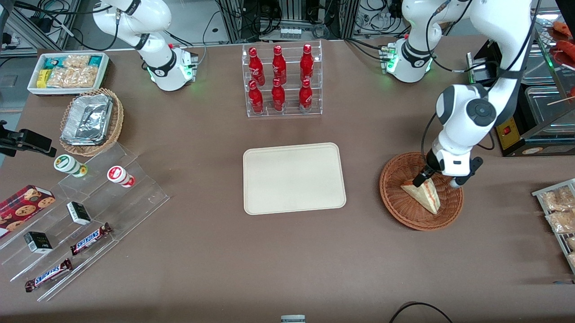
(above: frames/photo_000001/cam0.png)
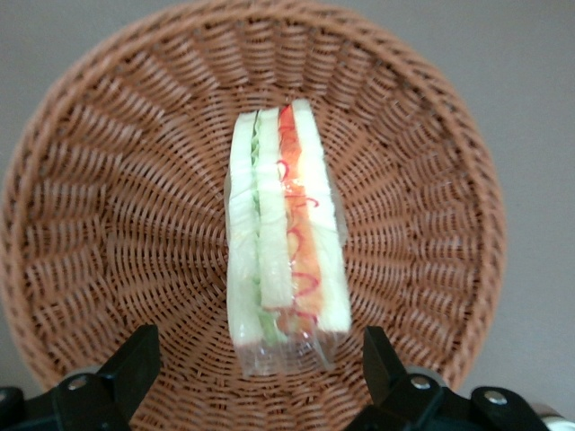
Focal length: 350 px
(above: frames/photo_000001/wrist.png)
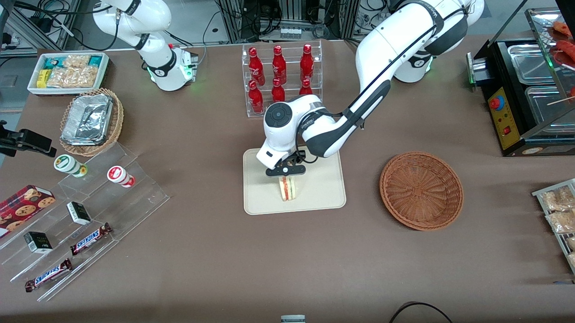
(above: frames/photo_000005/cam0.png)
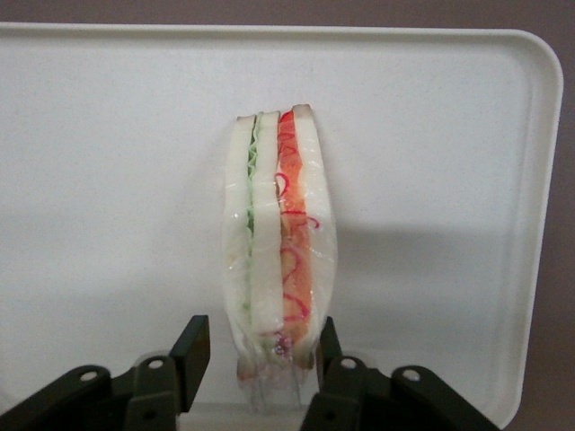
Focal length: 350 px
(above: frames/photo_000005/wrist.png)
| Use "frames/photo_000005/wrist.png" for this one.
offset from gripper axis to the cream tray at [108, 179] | Left 104mm / up 67mm. |
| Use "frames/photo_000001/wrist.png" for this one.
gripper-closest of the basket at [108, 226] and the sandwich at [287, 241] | The sandwich. |
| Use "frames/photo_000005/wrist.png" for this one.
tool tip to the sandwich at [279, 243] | 47mm. |
